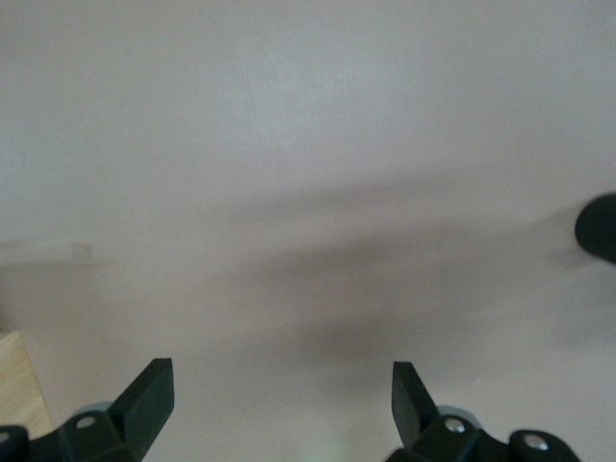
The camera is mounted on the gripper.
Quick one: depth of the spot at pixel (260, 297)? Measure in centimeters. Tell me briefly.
The depth at the spot at pixel (260, 297) is 54.9 cm.
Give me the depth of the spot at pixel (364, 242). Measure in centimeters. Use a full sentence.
The spot at pixel (364, 242) has a depth from the camera of 52.6 cm.
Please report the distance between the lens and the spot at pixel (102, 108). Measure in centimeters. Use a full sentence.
The range from the camera to the spot at pixel (102, 108) is 48.2 cm.
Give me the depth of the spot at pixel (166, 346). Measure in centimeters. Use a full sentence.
The camera sees the spot at pixel (166, 346) at a depth of 57.0 cm.
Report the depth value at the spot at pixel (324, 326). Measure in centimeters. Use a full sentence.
The image puts the spot at pixel (324, 326) at a depth of 56.0 cm.
